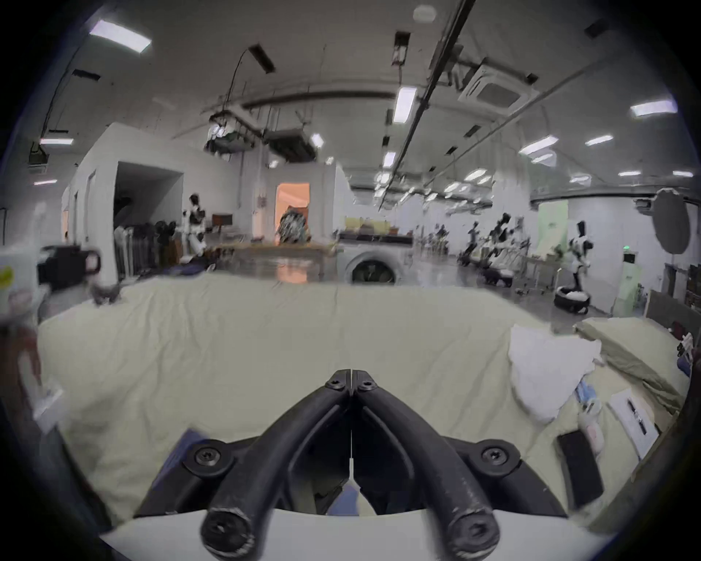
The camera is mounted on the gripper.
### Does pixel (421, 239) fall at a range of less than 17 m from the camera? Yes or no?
yes

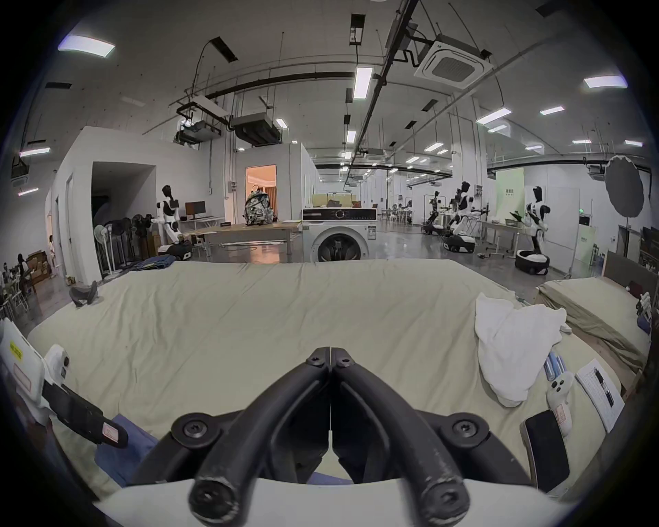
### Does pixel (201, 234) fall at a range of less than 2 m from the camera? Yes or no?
yes

